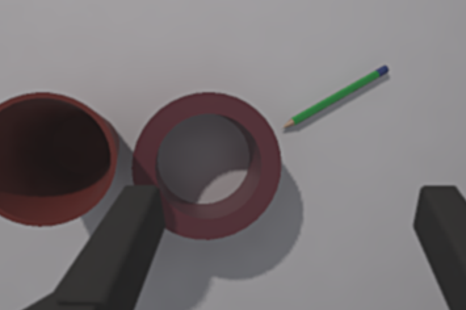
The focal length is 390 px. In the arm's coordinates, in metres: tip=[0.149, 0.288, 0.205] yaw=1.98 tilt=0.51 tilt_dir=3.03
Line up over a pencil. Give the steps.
Pencil: at (336, 96)
Going straight down, the gripper lands at: (213, 145)
Offset right in the picture ≈ 0.108 m
Offset up in the picture ≈ 0.041 m
Picture right, in the arm's axes = (cos(yaw), sin(yaw)) = (cos(1.98), sin(1.98)) = (-0.398, 0.917)
Picture up, in the arm's axes = (-sin(yaw), cos(yaw)) = (-0.917, -0.398)
Move = offset right * picture right + offset up * picture up = 0.108 * (-0.398, 0.917) + 0.041 * (-0.917, -0.398) = (-0.081, 0.083) m
New position = tip + move = (0.149, 0.288) + (-0.081, 0.083) = (0.068, 0.371) m
Distance to move = sqrt((-0.081)^2 + 0.083^2) = 0.116 m
Lined up before the move (within 0.02 m)? 0.116 >= 0.02, so no
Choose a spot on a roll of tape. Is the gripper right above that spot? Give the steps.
Roll of tape: at (239, 201)
Going straight down, the gripper lands at: (213, 145)
Offset right in the picture ≈ 0.015 m
Offset up in the picture ≈ -0.040 m
Picture right, in the arm's axes = (cos(yaw), sin(yaw)) = (cos(1.98), sin(1.98)) = (-0.398, 0.917)
Picture up, in the arm's axes = (-sin(yaw), cos(yaw)) = (-0.917, -0.398)
Move = offset right * picture right + offset up * picture up = 0.015 * (-0.398, 0.917) + (-0.040) * (-0.917, -0.398) = (0.031, 0.030) m
New position = tip + move = (0.149, 0.288) + (0.031, 0.030) = (0.180, 0.318) m
Distance to move = sqrt(0.031^2 + 0.030^2) = 0.043 m
Lined up (within 0.02 m)? 0.043 >= 0.02, so no
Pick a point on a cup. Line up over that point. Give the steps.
Cup: at (42, 159)
Going straight down, the gripper lands at: (213, 145)
Offset right in the picture ≈ -0.123 m
Offset up in the picture ≈ -0.004 m
Picture right, in the arm's axes = (cos(yaw), sin(yaw)) = (cos(1.98), sin(1.98)) = (-0.398, 0.917)
Picture up, in the arm's axes = (-sin(yaw), cos(yaw)) = (-0.917, -0.398)
Move = offset right * picture right + offset up * picture up = -0.123 * (-0.398, 0.917) + (-0.004) * (-0.917, -0.398) = (0.053, -0.111) m
New position = tip + move = (0.149, 0.288) + (0.053, -0.111) = (0.202, 0.177) m
Distance to move = sqrt(0.053^2 + (-0.111)^2) = 0.123 m
Lined up before the move (within 0.02 m)? 0.123 >= 0.02, so no
